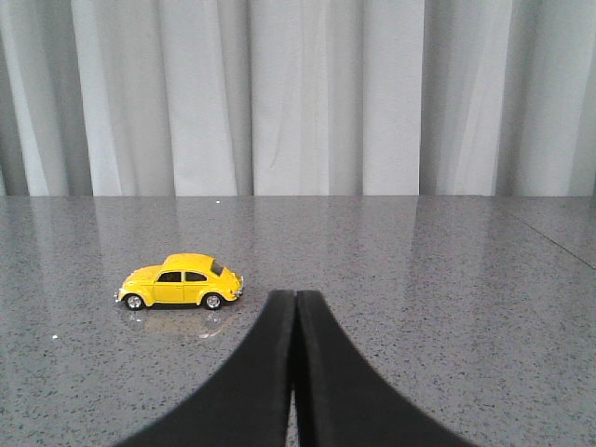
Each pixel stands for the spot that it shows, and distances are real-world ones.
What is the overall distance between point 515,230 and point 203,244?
1.339 ft

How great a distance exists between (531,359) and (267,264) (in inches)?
10.38

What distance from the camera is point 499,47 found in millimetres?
694

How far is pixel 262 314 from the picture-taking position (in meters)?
0.10

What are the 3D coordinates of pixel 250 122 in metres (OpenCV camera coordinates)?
(-0.073, -0.149, 0.757)

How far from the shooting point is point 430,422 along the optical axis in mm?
63

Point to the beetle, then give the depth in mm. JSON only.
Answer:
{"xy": [181, 280], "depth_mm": 404}

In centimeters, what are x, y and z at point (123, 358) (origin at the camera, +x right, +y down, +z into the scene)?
(-12.6, 10.7, 33.9)

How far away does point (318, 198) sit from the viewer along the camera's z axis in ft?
2.46

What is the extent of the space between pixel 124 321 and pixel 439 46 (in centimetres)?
61.1

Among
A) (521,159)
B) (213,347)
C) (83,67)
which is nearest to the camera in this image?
(213,347)

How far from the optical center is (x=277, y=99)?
0.72 m

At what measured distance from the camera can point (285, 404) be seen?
0.224 feet

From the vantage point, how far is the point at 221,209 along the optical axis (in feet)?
2.29

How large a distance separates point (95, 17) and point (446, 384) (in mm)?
687

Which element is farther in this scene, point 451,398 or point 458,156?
point 458,156

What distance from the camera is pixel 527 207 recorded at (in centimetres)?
71.8

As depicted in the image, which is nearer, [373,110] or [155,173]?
[373,110]
